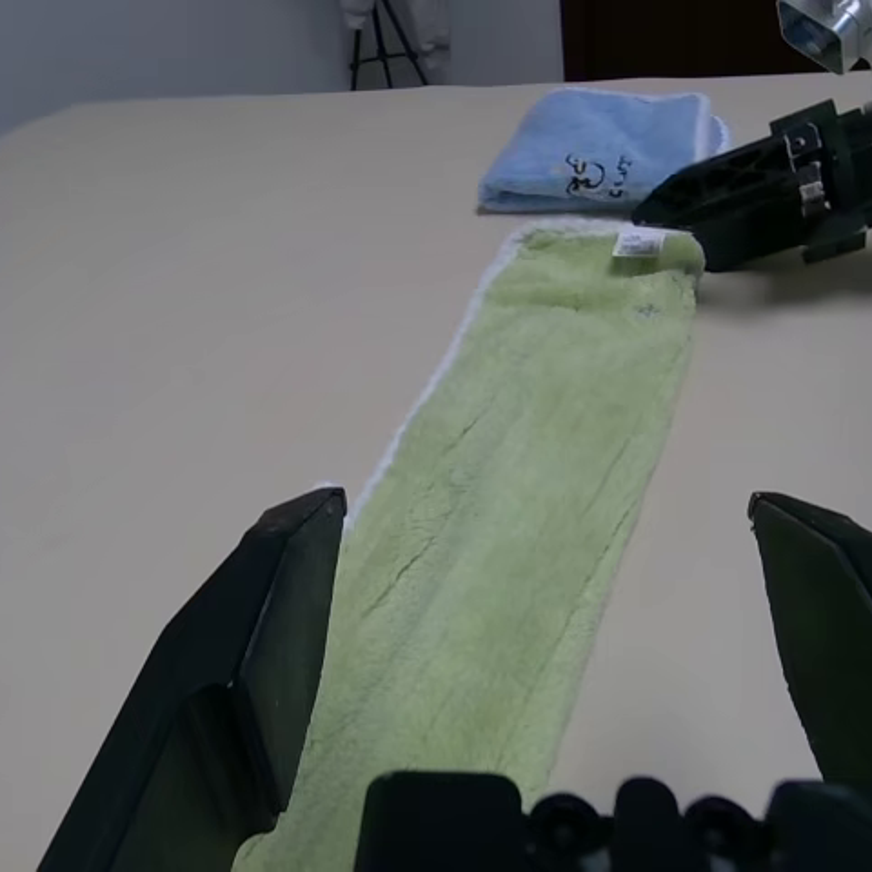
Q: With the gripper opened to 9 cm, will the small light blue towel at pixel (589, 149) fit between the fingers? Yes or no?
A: No
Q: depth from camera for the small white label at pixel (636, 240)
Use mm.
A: 403
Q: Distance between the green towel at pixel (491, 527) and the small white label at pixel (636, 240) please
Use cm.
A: 21.9
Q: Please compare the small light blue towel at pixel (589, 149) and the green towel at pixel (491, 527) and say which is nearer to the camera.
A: green towel
